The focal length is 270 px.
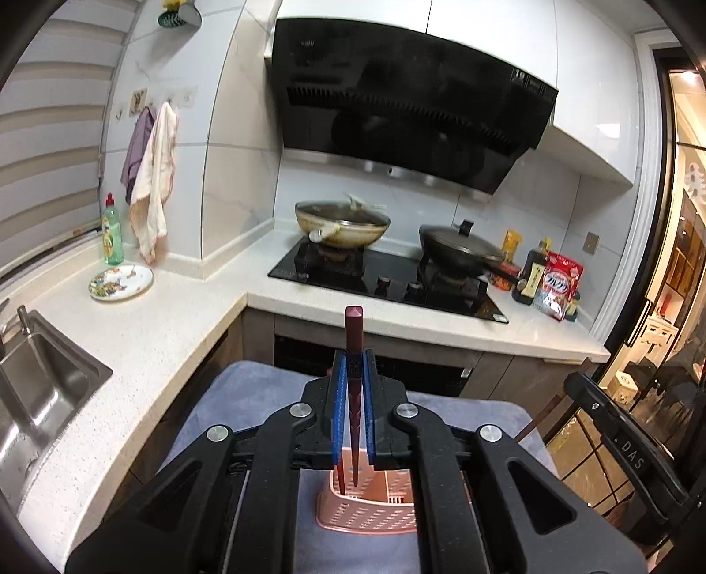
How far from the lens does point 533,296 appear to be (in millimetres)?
940

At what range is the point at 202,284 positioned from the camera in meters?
0.64

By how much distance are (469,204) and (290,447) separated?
4.051 feet

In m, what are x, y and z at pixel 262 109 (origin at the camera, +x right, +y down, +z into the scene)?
(-0.306, -0.590, 0.729)

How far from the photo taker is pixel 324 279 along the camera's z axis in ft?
2.63

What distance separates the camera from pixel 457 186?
1044mm

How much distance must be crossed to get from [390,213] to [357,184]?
18.9 cm

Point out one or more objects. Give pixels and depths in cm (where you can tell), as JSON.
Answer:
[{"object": "stove", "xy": [388, 283], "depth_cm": 79.8}, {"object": "white counter", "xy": [146, 336], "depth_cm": 41.8}, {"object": "pink perforated utensil holder", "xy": [366, 504], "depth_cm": 19.5}, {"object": "plate", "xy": [120, 283], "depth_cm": 52.3}, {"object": "dark red chopstick", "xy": [354, 336]}, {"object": "grey-blue cloth", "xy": [247, 398], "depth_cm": 43.4}]

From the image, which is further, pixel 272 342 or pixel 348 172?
pixel 348 172

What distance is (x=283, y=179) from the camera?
1.10 metres

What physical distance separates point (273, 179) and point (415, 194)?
2.003ft

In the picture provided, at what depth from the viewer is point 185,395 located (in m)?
0.41

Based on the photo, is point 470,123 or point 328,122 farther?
point 328,122

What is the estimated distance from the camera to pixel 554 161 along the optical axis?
0.96m

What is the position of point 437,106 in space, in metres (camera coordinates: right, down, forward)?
(0.257, -0.553, 0.670)

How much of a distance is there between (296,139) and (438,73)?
59.8cm

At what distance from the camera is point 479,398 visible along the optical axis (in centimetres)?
79.7

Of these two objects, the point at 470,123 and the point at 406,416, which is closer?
the point at 406,416
